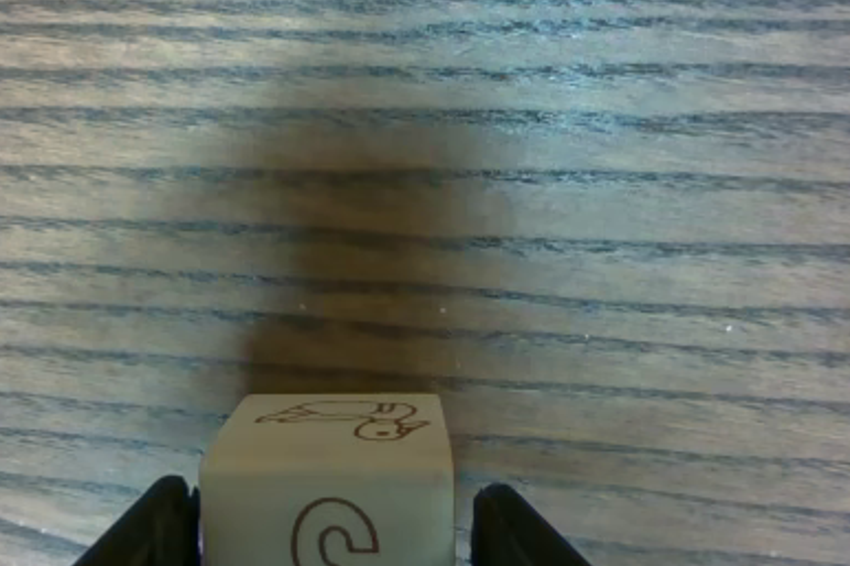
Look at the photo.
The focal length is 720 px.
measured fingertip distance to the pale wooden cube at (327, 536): 1.5 cm.
